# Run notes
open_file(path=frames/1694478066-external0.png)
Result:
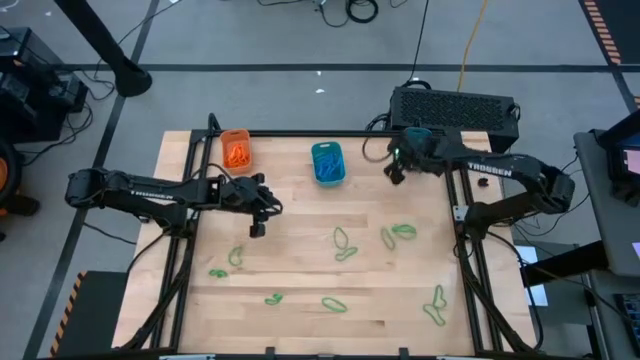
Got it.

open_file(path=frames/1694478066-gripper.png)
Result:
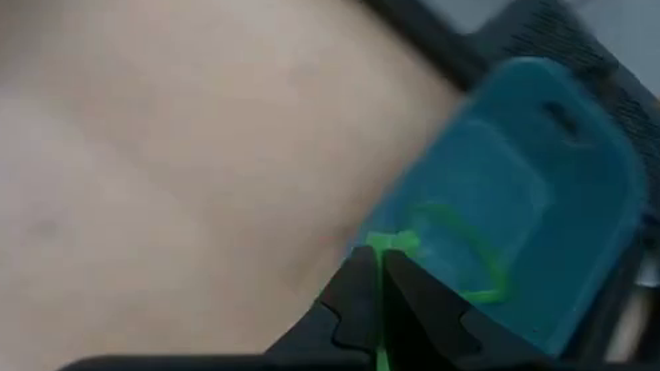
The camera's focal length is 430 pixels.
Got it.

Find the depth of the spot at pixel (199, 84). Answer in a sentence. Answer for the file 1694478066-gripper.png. I'd say 22.7 cm.
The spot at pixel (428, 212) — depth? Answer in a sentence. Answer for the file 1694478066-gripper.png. It's 24.7 cm away.
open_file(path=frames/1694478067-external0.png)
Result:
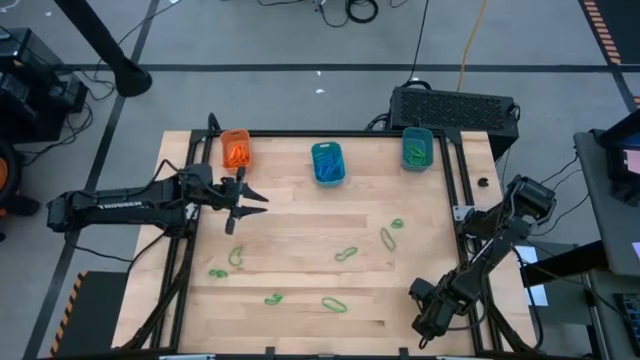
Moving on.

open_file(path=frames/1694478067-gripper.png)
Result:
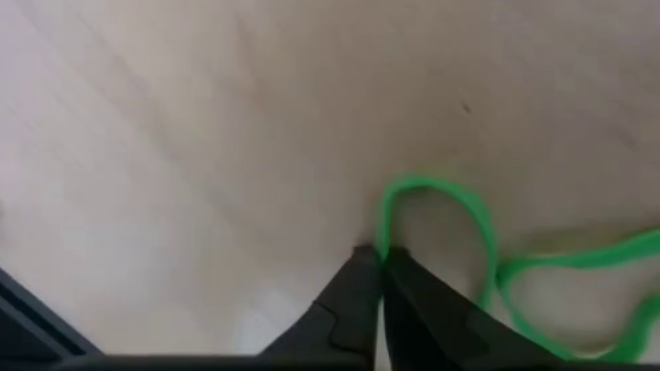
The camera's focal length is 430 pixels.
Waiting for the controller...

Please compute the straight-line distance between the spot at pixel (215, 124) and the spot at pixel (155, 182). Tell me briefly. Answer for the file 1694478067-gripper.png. Close to 2.4 cm.
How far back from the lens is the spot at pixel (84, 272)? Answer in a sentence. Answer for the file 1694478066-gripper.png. It's 19.8 cm away.
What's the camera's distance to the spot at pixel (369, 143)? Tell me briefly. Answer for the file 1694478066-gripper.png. Approximately 24.8 cm.
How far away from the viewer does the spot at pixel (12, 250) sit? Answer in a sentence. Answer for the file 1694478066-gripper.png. The spot at pixel (12, 250) sits about 19.2 cm away.
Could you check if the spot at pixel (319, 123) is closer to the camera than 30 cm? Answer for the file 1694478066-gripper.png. yep
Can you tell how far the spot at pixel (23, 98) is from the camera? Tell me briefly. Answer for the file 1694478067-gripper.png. Estimated at 10.3 cm.
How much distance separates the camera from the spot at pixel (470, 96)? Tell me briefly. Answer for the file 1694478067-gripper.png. Roughly 7.9 cm from the viewpoint.
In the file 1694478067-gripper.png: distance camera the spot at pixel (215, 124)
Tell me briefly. Somewhere near 9.4 cm.
